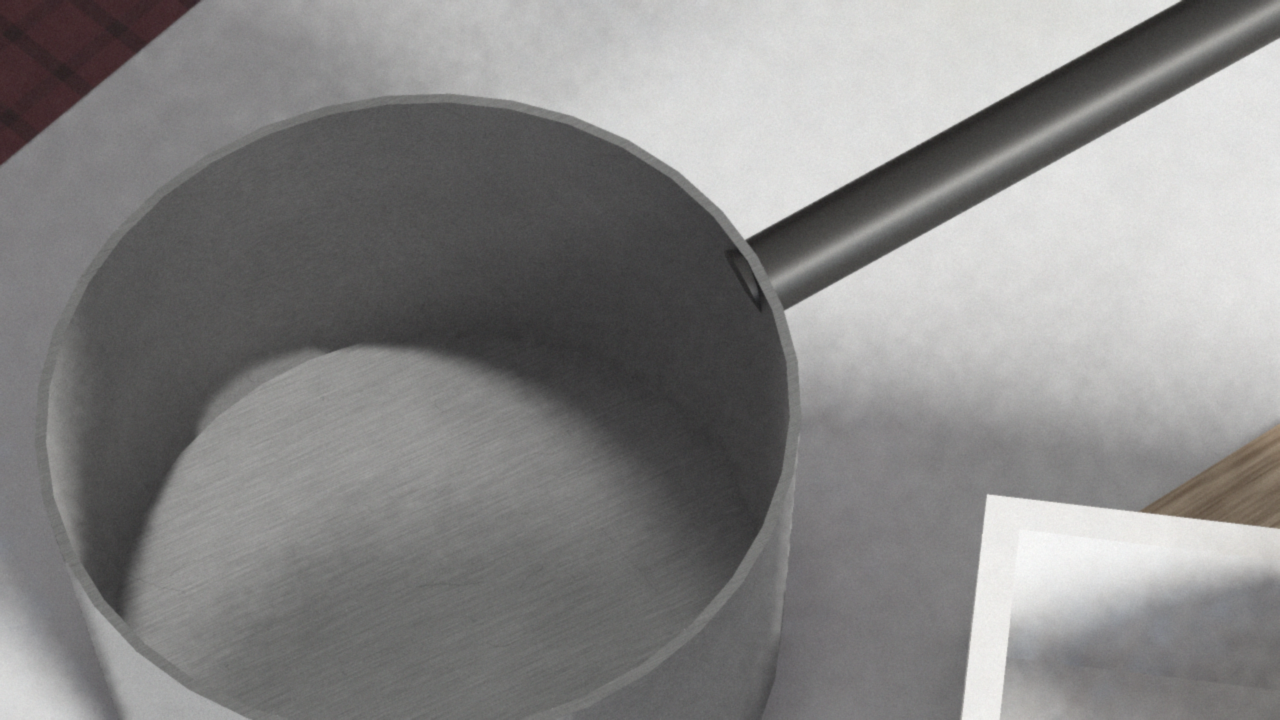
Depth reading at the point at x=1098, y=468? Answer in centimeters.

~110.4 cm.

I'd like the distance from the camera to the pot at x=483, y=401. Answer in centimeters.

~111.5 cm.

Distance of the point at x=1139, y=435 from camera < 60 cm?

No.

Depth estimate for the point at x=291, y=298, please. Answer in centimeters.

~109.5 cm.

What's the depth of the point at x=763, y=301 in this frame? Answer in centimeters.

~100.4 cm.

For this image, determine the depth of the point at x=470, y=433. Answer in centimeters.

~110.9 cm.

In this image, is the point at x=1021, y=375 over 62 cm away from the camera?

Yes.

